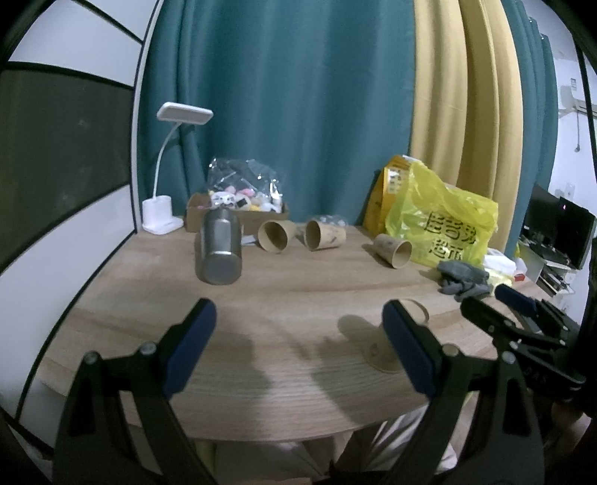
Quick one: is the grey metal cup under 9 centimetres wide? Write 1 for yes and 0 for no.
1

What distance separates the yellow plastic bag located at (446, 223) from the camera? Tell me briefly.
About 51.2 centimetres from the camera.

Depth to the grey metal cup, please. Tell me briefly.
It's about 34.5 centimetres away.

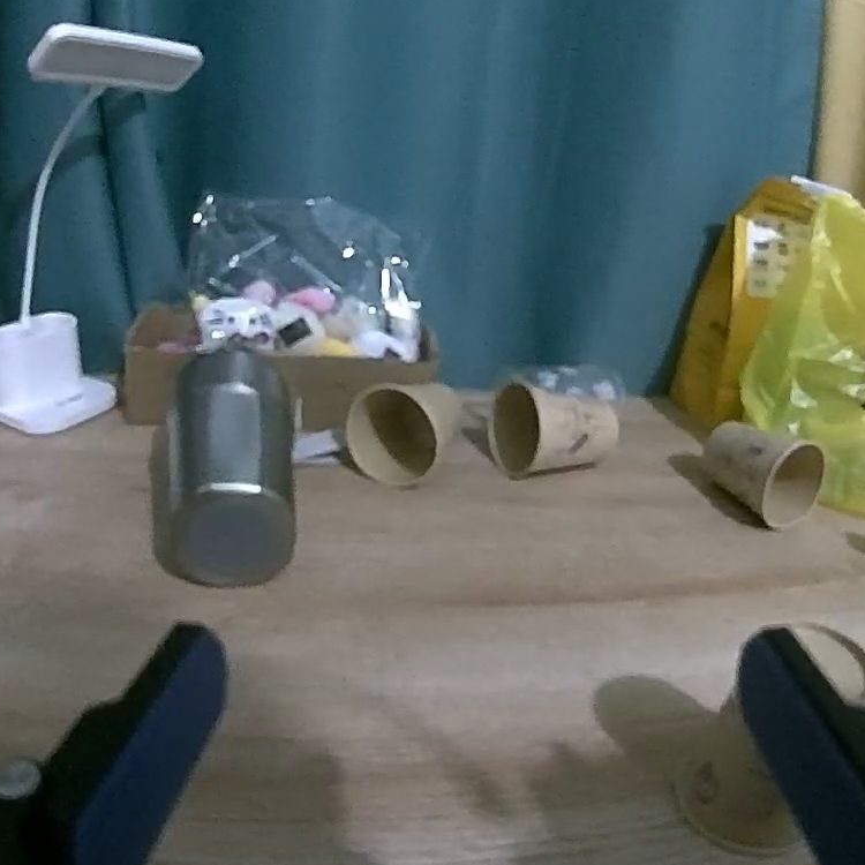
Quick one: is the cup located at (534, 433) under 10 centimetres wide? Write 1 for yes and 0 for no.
1

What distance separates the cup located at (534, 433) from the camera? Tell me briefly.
About 53.8 centimetres from the camera.

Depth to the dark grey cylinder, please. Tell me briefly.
It's about 36.1 centimetres away.

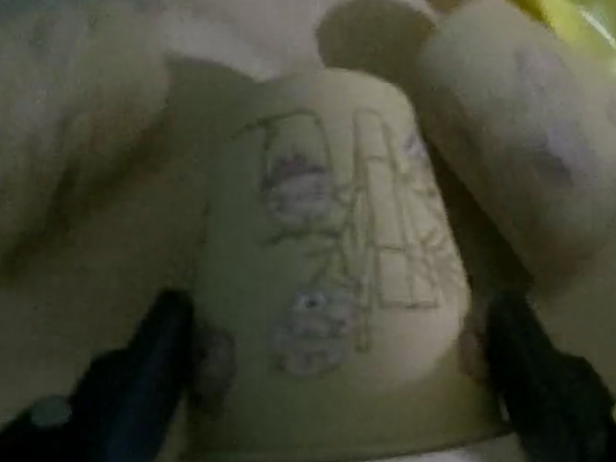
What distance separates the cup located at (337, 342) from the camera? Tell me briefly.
About 8.5 centimetres from the camera.

